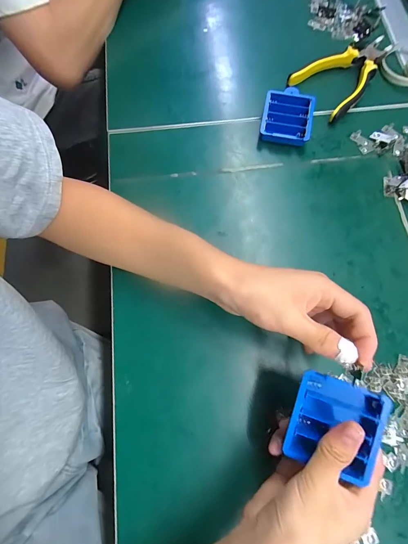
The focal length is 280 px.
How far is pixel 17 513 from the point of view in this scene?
35.0 cm

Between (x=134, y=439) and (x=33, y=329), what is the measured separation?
146mm

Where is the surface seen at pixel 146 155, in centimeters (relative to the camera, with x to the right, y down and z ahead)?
(-7.7, -15.8, 38.0)

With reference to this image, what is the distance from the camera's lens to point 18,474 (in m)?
0.358

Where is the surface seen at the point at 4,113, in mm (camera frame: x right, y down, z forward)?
(-169, -134, 237)

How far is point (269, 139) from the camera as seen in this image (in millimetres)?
376

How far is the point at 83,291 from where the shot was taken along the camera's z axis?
1.108 m

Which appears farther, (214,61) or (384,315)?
(214,61)

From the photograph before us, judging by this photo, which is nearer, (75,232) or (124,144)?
(75,232)

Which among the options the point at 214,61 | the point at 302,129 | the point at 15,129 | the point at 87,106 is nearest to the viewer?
the point at 15,129

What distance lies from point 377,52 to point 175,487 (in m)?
0.616

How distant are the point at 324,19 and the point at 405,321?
1.577 ft

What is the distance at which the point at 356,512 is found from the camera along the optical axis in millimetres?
205

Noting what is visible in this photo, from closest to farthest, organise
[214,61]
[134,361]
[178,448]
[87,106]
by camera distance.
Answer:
[178,448]
[134,361]
[214,61]
[87,106]

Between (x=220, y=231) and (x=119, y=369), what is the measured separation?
0.199 meters

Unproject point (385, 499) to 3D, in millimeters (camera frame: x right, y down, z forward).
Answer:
(178, 223, 274)

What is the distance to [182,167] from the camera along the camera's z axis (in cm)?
37.3

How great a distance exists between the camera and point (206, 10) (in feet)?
1.554

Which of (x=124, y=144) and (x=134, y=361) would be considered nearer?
(x=134, y=361)

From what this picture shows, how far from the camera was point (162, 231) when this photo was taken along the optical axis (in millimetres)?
272

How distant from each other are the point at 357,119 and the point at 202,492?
0.492 meters

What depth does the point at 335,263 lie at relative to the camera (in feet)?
1.113

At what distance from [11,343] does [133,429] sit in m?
0.147
